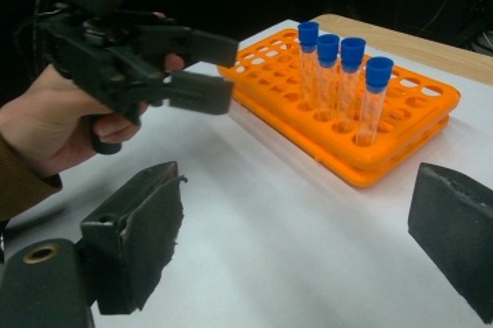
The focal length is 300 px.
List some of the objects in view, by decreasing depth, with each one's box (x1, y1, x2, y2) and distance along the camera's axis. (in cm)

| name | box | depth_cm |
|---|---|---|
| orange test tube rack | [219, 29, 460, 187] | 33.1 |
| blue-capped test tube | [297, 22, 319, 109] | 22.5 |
| blue-capped test tube | [316, 34, 340, 122] | 20.6 |
| blue-capped test tube | [334, 37, 366, 133] | 19.4 |
| blue-capped test tube | [356, 56, 393, 146] | 18.2 |

